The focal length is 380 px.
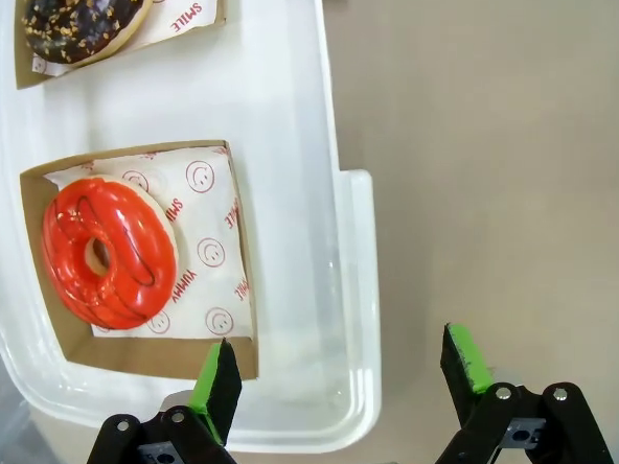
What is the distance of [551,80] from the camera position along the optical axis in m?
0.186

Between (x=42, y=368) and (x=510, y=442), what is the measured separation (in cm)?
33.9

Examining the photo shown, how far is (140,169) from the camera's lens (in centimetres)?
20.5

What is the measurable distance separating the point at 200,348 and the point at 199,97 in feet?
0.494

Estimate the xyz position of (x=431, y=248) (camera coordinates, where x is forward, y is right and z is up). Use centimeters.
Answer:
(21.5, 7.2, -1.0)

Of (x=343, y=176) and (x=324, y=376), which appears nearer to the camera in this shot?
(x=343, y=176)

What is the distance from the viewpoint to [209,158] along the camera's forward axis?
200 millimetres

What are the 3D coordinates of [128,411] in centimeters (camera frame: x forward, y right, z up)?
(24.9, -14.1, -14.0)

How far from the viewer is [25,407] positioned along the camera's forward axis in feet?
0.899

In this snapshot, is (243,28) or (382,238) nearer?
(243,28)

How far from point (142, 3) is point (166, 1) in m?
0.022

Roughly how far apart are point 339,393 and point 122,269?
151mm

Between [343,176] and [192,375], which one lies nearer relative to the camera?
[343,176]

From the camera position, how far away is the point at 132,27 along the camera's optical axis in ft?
0.548

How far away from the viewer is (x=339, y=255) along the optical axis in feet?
0.688

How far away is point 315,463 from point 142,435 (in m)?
0.218

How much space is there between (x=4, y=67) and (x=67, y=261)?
16.4 centimetres

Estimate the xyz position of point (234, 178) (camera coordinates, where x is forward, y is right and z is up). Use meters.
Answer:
(0.199, -0.040, 0.029)

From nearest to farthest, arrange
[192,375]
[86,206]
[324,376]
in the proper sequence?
[86,206] < [192,375] < [324,376]

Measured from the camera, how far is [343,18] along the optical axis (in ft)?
0.611

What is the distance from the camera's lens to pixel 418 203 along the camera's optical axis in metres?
0.209

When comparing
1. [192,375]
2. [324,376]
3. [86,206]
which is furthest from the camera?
[324,376]

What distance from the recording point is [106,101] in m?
0.197
